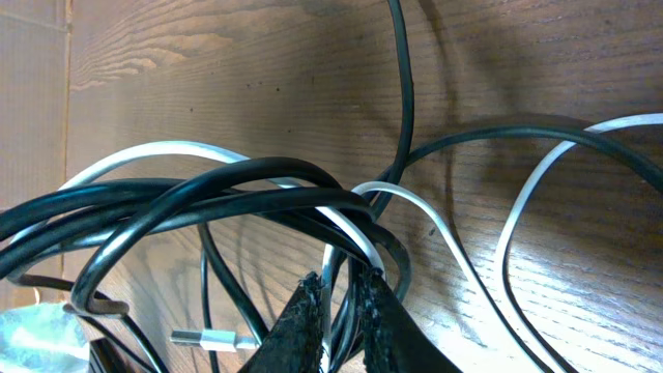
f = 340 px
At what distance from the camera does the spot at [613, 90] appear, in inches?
4.1 in.

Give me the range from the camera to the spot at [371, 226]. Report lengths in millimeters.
103 mm.

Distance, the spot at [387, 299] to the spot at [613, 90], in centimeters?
9.9 cm.

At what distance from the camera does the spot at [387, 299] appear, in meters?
0.074 m.

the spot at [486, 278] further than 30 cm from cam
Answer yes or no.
No.

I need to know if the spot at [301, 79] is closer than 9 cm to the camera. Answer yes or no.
No.

